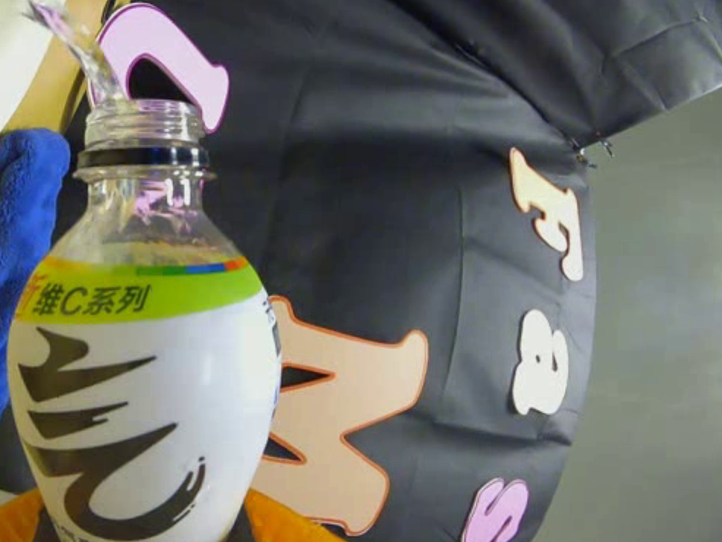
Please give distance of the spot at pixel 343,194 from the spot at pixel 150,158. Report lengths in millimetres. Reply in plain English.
The Euclidean distance from the spot at pixel 343,194 to the spot at pixel 150,158 measures 768 millimeters.
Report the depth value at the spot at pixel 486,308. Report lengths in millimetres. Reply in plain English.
The depth at the spot at pixel 486,308 is 968 millimeters.
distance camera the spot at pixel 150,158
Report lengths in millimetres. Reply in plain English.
The camera sees the spot at pixel 150,158 at a depth of 78 millimeters.
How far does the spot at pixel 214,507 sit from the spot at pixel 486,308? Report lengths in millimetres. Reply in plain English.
In the real scene, the spot at pixel 486,308 and the spot at pixel 214,507 are separated by 936 millimeters, point to point.
